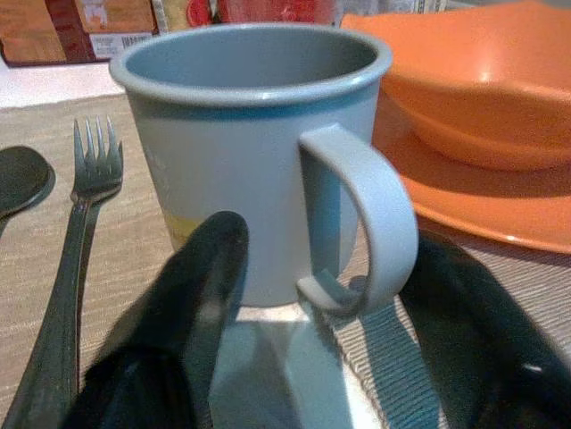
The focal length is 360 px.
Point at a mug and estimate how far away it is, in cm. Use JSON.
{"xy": [254, 113], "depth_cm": 8.9}
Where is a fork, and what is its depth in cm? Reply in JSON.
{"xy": [46, 392], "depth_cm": 11.1}
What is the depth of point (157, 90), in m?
0.090
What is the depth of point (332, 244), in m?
0.127
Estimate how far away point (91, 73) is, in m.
0.365
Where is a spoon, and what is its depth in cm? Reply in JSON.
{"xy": [27, 174], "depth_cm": 20.0}
